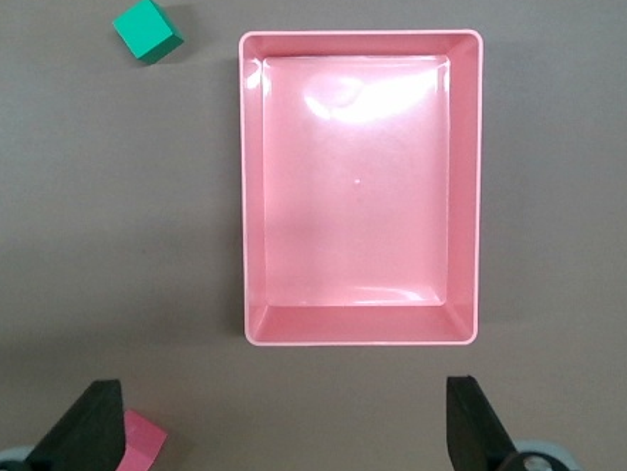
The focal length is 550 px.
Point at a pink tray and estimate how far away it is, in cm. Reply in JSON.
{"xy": [361, 120], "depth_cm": 64.2}
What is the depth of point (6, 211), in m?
0.663
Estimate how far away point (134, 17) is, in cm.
59.1
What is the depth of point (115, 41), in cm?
64.0
